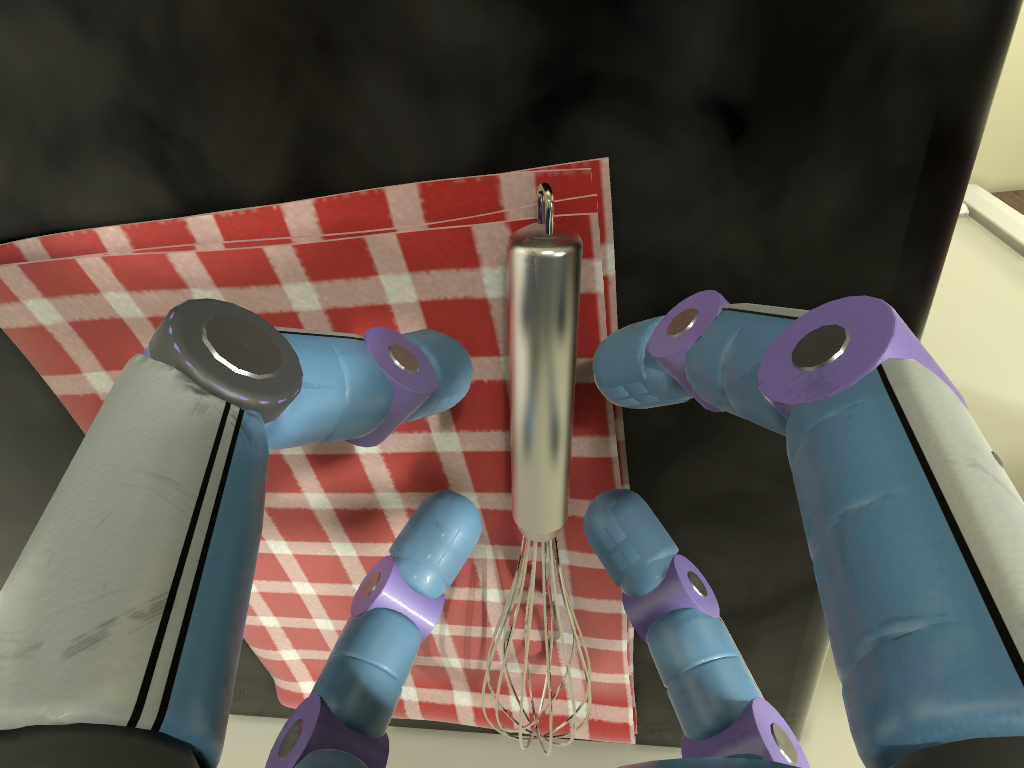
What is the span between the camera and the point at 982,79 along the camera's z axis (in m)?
0.139

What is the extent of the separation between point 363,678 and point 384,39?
16.3cm

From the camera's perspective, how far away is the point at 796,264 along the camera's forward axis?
170mm

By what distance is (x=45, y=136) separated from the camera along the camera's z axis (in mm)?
177

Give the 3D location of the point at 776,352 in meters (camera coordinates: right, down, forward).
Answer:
(0.043, -0.005, 0.096)

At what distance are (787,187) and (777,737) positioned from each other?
13.8cm

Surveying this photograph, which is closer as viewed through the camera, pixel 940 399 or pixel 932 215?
pixel 940 399

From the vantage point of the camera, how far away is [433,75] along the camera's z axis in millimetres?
152

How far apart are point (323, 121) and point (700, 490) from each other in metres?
0.185

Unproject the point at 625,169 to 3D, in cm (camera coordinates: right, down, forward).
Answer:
(3.1, -5.9, 16.0)

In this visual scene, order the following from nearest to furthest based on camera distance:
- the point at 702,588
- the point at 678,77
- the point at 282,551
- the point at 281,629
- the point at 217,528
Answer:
the point at 217,528
the point at 678,77
the point at 702,588
the point at 282,551
the point at 281,629

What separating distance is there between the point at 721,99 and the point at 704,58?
0.011 meters

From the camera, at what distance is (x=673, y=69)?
0.144 m

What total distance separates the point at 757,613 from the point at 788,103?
0.224m

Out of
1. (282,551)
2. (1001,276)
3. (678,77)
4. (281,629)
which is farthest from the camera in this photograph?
(1001,276)

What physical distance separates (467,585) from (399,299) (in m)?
0.158

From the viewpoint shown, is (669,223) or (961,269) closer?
(669,223)

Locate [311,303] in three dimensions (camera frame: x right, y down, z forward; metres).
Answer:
(-0.067, -0.027, 0.194)

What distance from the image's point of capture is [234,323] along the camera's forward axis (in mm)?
92

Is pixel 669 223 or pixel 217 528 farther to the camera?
pixel 669 223

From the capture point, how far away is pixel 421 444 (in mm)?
229

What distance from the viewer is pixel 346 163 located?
16.9 cm

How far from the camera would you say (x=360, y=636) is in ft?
0.507
